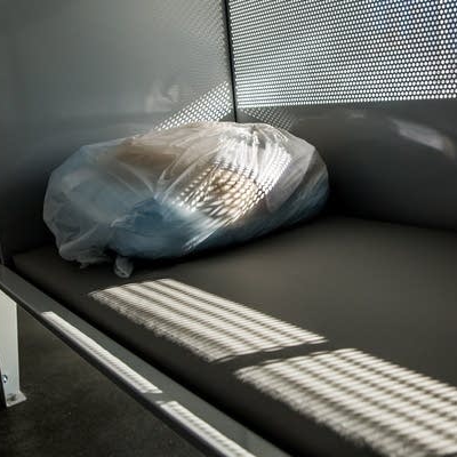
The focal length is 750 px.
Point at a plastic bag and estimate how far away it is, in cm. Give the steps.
Pixel: (181, 191)
Opposite edges: (43, 216), (325, 168)
Size in the image = sqrt((325 - 43)^2 + (216 - 168)^2) = 286 px
Real size ≈ 56.0 cm
Distance from the camera = focal length * real size / size in the image = 750 * 56.0 / 286 = 146.9 cm
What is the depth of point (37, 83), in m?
1.624
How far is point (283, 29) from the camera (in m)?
1.786
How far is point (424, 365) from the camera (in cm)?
101.6
